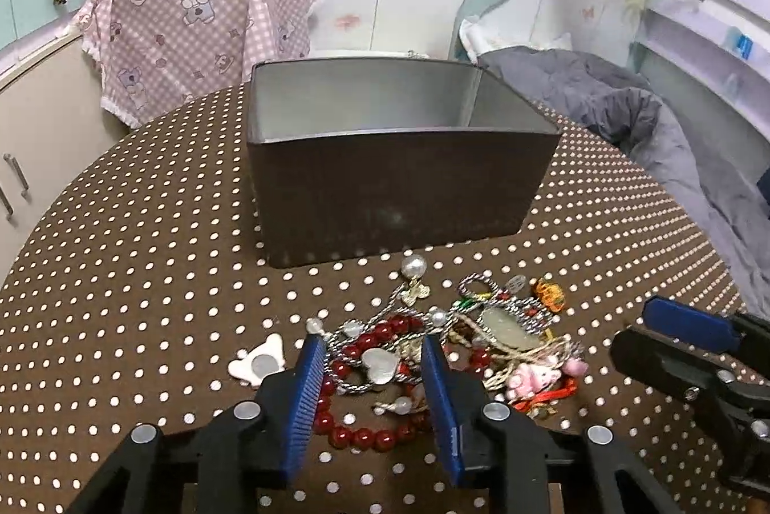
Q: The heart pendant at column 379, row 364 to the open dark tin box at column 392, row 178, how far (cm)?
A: 7.1 cm
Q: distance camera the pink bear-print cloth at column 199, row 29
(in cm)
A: 64.7 cm
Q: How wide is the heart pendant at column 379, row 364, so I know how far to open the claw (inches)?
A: 0.5 in
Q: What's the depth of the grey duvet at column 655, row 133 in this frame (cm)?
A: 66.2 cm
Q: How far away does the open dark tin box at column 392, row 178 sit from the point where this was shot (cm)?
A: 13.8 cm
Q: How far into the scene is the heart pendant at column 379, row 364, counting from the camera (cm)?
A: 12.3 cm
